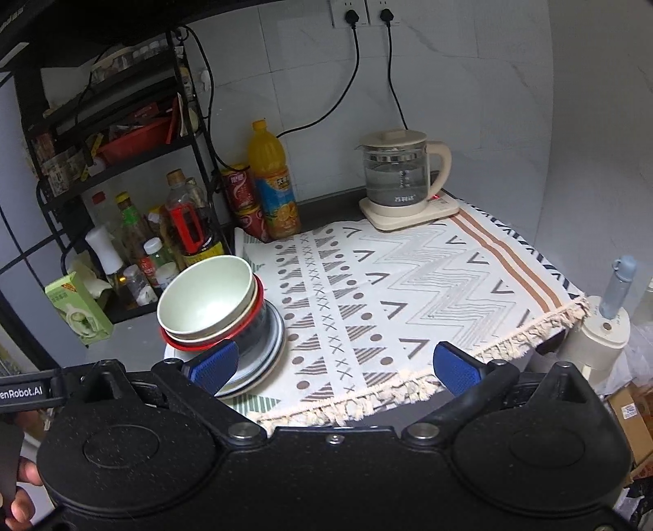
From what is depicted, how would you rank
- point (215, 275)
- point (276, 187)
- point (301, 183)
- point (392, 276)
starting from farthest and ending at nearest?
1. point (301, 183)
2. point (276, 187)
3. point (392, 276)
4. point (215, 275)

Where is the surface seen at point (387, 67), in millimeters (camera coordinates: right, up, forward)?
(130, 483, 612)

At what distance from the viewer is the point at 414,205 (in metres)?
0.641

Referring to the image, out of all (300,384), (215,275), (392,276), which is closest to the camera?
(300,384)

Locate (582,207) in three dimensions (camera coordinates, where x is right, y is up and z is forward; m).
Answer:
(0.919, 0.219, 0.824)

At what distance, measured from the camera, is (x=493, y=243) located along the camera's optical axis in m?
0.561

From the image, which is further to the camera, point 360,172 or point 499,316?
point 360,172

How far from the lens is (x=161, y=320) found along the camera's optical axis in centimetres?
35.1

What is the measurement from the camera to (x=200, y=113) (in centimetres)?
54.3

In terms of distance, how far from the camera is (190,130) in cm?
43.9

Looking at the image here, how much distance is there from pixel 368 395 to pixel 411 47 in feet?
2.491

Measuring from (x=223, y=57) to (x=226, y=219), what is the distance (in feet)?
1.250

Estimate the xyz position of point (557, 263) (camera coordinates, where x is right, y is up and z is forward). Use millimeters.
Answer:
(942, 14, 1024)

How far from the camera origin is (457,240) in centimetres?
59.0

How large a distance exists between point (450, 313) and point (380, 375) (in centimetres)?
15.3

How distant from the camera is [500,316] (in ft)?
1.373

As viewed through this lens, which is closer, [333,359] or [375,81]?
[333,359]

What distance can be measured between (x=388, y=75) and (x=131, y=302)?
80.2 cm

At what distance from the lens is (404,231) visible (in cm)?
64.4

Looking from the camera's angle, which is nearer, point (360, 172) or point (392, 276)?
point (392, 276)

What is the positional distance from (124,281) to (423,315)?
0.597m

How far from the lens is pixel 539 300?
1.396 feet

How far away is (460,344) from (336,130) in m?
0.549
